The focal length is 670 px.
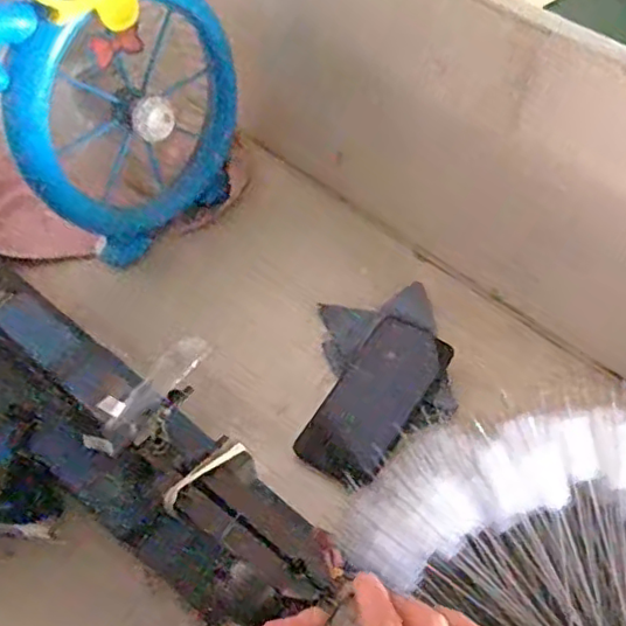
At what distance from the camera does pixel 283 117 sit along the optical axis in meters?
0.775

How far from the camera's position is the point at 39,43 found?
0.579m

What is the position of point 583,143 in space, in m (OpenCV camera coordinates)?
(0.217, -0.131, 0.529)

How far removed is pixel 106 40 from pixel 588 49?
0.397 metres

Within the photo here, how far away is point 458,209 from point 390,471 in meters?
0.314

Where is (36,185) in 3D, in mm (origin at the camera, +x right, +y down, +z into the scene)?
(-245, -109, 650)

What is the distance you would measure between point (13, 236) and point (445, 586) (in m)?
0.599

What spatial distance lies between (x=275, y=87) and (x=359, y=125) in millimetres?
103

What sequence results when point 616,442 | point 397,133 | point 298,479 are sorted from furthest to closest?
point 397,133 → point 298,479 → point 616,442

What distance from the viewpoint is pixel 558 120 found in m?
0.533

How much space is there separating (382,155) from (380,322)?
201mm

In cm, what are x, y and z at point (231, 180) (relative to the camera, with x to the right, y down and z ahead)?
(-8.4, -14.0, 77.6)

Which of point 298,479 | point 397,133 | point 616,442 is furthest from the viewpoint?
point 397,133

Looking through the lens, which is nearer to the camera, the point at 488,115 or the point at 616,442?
the point at 616,442

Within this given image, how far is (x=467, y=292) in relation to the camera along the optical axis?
70.5cm

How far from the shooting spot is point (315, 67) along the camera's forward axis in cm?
72.5

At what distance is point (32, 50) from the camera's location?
580mm

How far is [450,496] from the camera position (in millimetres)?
433

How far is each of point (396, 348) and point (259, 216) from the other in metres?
0.256

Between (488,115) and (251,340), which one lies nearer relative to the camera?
(488,115)

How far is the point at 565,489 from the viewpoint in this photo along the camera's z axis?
396 millimetres

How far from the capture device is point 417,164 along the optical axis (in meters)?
0.703

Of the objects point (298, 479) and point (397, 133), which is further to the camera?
point (397, 133)
